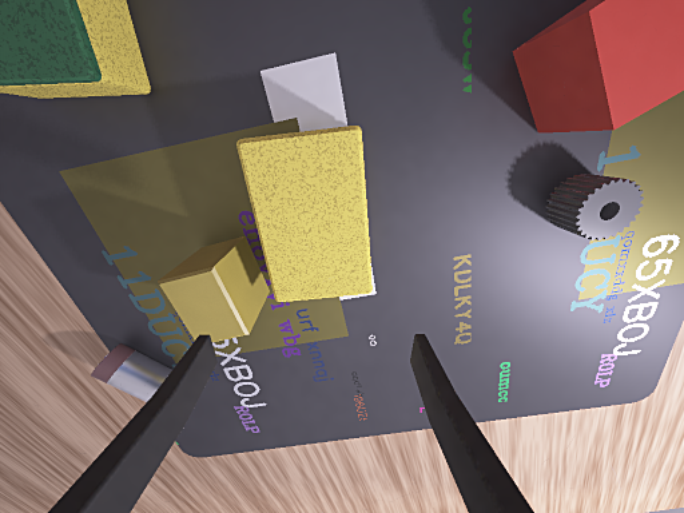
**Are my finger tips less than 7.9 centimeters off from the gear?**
No

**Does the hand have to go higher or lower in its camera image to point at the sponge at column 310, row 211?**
Up

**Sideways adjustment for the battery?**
14.3 centimeters left

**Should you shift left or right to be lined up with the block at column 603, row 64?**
Right

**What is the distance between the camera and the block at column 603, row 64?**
~9.7 centimeters

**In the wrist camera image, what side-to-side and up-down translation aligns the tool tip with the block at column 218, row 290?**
5.1 centimeters left and 0.4 centimeters up

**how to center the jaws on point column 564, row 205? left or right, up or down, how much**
14.0 centimeters right and 3.8 centimeters up

